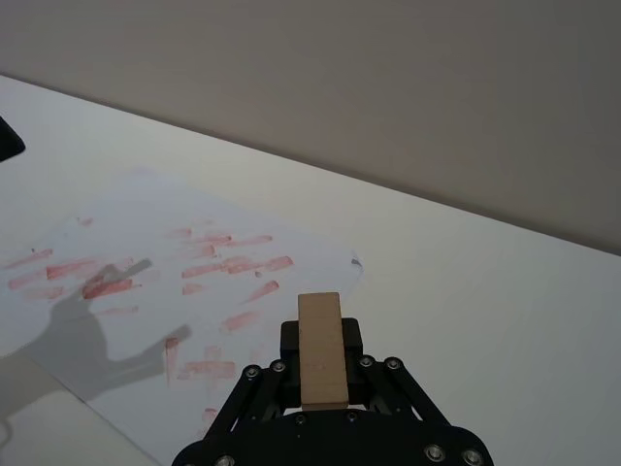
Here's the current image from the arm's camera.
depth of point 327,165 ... 42.2 cm
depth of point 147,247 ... 35.7 cm
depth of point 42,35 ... 48.9 cm
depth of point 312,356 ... 14.5 cm
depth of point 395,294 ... 31.0 cm
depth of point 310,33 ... 32.9 cm
